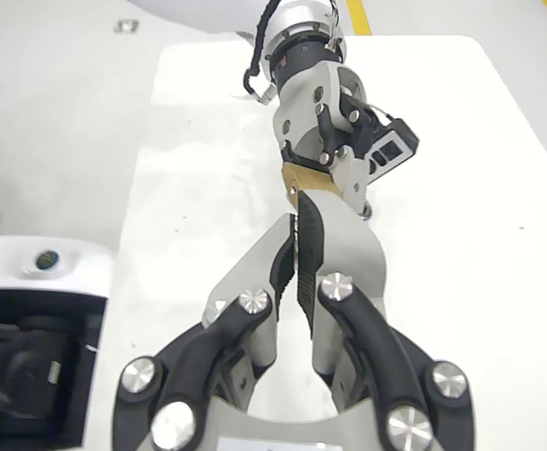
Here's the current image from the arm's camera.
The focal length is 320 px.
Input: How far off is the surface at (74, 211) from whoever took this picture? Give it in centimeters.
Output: approx. 125.6 centimetres
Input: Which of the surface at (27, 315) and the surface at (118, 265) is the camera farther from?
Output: the surface at (27, 315)
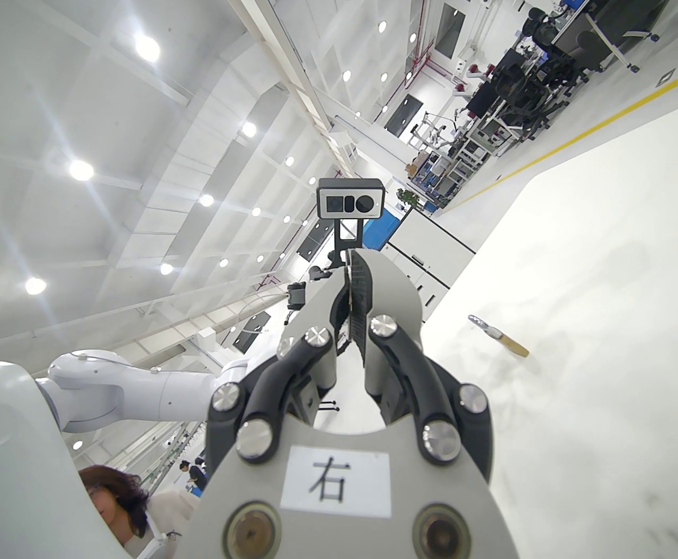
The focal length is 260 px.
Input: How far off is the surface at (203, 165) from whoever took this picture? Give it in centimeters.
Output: approx. 344.6 centimetres
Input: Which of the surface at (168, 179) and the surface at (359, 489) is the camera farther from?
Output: the surface at (168, 179)
